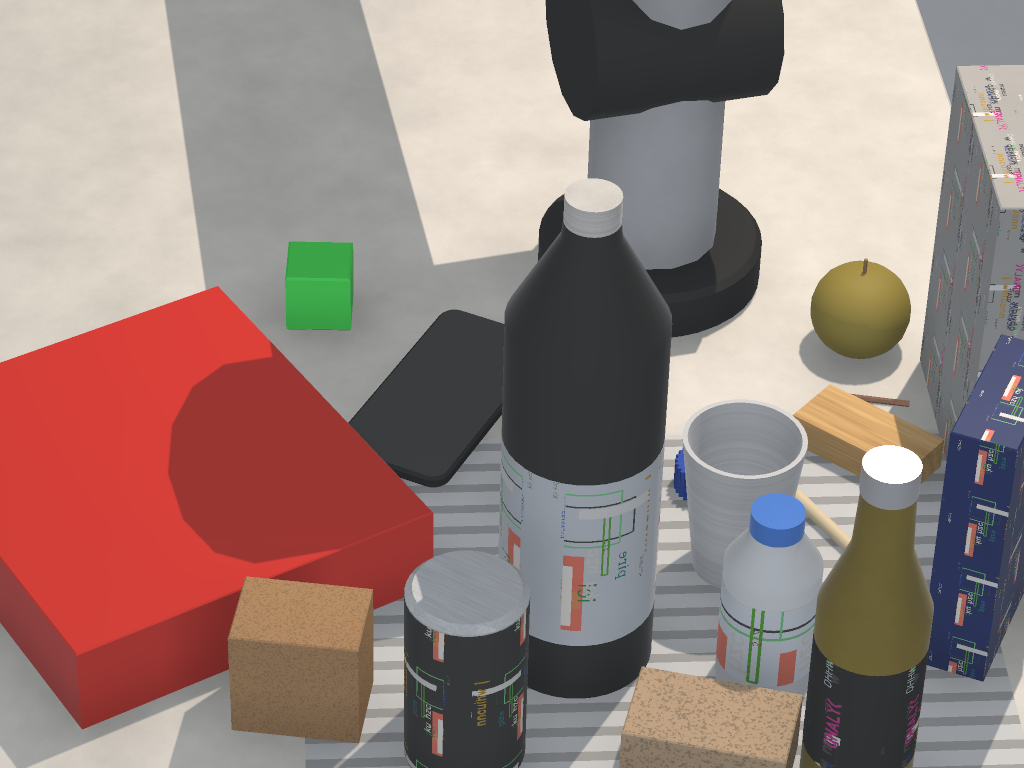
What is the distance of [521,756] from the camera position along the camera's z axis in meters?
1.792

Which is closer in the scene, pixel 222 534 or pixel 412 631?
pixel 412 631

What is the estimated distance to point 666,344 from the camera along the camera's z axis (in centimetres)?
172.2

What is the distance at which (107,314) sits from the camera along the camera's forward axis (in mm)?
2110

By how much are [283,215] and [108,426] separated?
0.312 metres

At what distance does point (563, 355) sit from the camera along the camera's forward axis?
1699 millimetres

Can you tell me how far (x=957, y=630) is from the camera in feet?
6.053

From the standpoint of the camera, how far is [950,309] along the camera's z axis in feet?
6.521

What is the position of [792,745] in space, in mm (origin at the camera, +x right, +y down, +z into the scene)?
(150, 194, 1774)

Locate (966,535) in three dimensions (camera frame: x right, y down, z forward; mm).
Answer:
(247, 82, 1803)

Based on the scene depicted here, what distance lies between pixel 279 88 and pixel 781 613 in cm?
69.1

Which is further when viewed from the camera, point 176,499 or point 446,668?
point 176,499

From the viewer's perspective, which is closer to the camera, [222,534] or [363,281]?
[222,534]

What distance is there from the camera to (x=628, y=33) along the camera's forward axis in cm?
197.4

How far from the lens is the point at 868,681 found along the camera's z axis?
169.7cm

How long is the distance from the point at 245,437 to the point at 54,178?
0.377 metres

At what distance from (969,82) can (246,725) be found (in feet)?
1.852
